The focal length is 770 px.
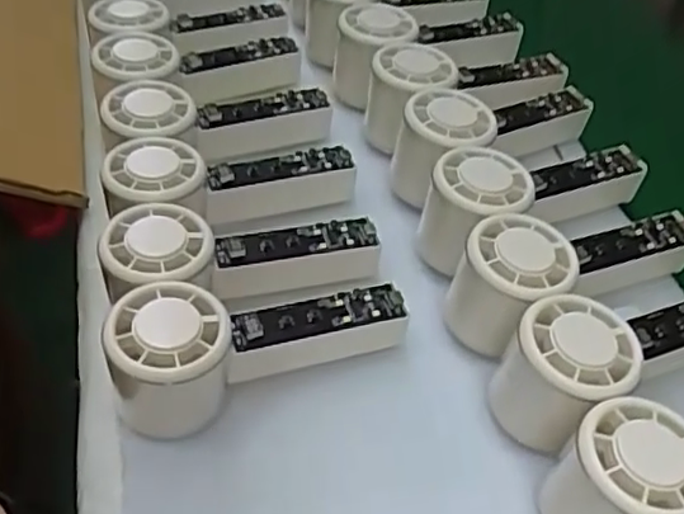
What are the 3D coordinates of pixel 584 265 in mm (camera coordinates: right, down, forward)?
(129, 5, 407)

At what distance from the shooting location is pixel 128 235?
385 millimetres

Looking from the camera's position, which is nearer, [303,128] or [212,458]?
[212,458]

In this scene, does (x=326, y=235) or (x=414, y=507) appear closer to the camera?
(x=414, y=507)

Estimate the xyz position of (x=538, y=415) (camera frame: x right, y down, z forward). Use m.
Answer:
(0.092, 0.074, 0.353)

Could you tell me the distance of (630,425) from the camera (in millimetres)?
316

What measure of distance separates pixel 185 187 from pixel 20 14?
1.187ft

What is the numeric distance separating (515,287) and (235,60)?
0.908 feet

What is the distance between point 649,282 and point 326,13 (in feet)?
1.017

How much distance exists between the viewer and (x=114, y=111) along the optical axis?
1.519 ft

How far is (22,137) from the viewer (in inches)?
29.88

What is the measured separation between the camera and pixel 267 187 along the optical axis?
457 millimetres

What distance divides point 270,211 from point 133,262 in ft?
0.374

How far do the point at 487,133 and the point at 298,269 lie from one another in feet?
0.463

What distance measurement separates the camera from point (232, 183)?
1.473 feet

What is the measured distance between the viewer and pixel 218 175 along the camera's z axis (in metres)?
0.445

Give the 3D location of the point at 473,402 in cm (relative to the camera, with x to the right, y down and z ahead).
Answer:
(6.8, 7.5, 39.1)

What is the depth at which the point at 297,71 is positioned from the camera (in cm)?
58.0

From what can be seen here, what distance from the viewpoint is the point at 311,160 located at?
1.547 feet

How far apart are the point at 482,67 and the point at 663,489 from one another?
1.108 feet

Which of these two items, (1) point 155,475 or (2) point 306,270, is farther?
(2) point 306,270

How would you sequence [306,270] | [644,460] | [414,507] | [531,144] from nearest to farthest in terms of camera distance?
[644,460], [414,507], [306,270], [531,144]

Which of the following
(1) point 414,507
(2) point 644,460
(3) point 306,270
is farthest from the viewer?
(3) point 306,270
